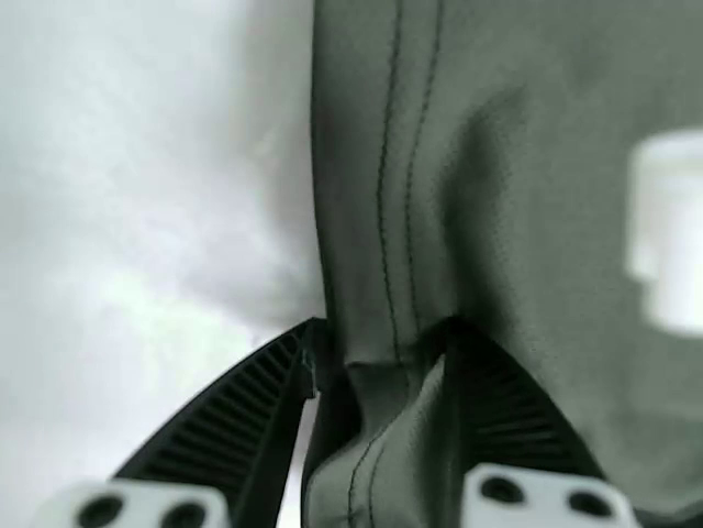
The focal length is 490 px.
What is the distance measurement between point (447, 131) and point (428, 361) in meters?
0.060

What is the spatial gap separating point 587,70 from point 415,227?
2.04 inches

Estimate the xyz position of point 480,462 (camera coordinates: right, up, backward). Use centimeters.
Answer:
(2.1, -3.3, -8.2)

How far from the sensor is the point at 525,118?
0.372 ft

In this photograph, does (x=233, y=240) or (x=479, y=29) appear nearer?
(x=479, y=29)

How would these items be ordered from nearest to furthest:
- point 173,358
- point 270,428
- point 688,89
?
point 270,428 < point 688,89 < point 173,358

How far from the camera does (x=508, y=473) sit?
0.254 ft

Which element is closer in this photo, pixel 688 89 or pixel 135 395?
pixel 688 89

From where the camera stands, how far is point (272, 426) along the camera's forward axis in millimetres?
92

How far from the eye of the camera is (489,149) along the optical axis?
0.113 meters

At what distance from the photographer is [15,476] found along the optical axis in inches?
6.37

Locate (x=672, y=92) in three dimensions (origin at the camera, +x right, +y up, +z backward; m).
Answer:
(0.074, 0.039, -0.114)

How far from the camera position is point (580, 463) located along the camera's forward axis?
0.081 m

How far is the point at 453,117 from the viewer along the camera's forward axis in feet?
0.369

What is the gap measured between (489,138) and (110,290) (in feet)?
0.338

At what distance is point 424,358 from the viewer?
134mm

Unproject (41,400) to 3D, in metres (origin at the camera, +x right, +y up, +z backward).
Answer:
(-0.091, -0.040, -0.147)

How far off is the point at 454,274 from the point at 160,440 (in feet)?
0.254

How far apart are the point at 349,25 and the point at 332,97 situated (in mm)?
15

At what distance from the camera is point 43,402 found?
0.147 metres

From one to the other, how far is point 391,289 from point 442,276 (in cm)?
1.4

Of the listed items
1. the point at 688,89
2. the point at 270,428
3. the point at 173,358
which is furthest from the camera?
the point at 173,358

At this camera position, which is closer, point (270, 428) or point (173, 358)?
point (270, 428)
